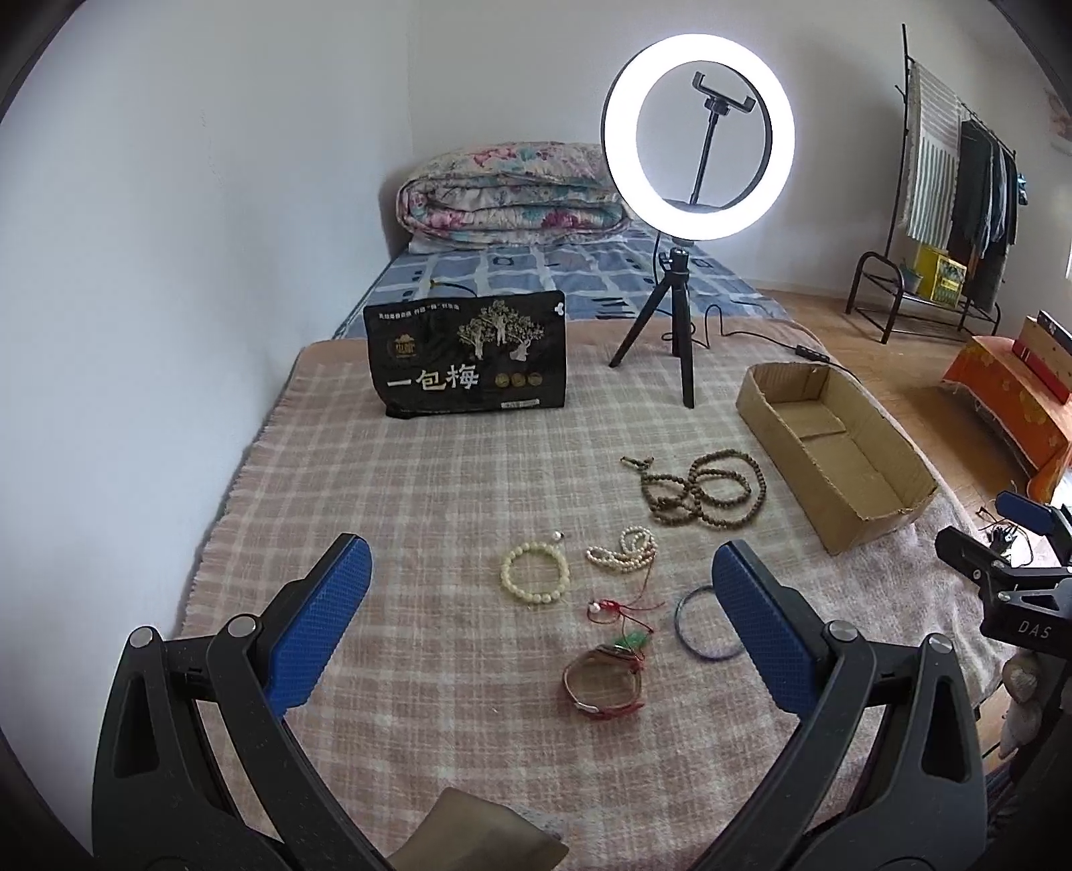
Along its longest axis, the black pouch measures 0.236 metres.
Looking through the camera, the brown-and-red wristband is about 0.259 metres away.
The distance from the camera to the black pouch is 0.479 metres.
